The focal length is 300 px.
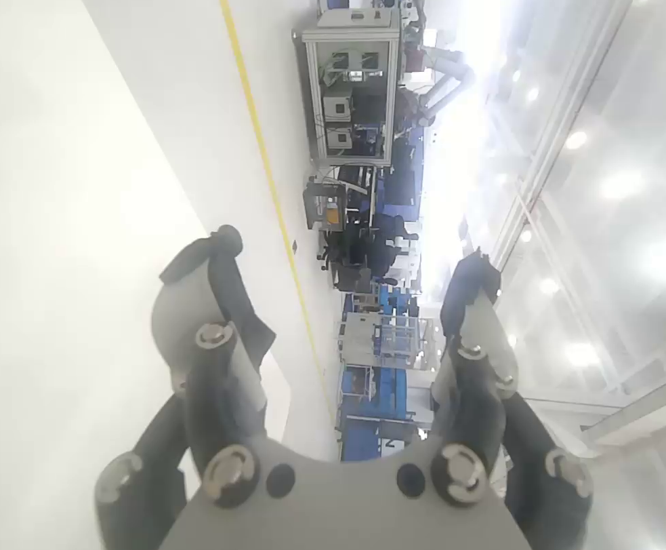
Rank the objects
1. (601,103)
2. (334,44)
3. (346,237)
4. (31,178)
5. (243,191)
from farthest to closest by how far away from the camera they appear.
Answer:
(601,103)
(346,237)
(334,44)
(243,191)
(31,178)

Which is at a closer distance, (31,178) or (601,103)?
(31,178)

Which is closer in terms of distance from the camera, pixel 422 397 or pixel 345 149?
pixel 345 149

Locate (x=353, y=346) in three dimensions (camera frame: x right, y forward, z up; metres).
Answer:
(0.450, 6.198, -1.447)

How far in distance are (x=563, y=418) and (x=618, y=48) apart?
6271 mm

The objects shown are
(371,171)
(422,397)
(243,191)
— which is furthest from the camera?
(422,397)

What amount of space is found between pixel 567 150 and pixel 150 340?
7358mm

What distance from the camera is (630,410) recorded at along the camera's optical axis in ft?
14.179

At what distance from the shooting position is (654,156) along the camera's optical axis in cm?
392.5

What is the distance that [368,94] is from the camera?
313.3cm

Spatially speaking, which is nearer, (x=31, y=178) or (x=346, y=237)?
(x=31, y=178)

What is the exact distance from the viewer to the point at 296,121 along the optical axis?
2848 millimetres

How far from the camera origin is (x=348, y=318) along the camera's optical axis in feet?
20.824

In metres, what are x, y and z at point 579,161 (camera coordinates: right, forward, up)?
(4.558, 5.171, 2.106)

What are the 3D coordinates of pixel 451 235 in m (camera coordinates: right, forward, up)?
(2.824, 6.880, 0.944)

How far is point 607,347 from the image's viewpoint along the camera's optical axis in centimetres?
467.3

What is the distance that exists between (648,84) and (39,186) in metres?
6.650

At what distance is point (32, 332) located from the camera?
25.1 cm

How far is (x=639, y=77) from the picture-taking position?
407.6cm

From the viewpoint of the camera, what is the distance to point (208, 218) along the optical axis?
1627mm

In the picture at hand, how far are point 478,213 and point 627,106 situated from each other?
3007 mm

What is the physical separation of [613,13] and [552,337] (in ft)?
18.021

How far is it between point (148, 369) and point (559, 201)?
23.670 feet
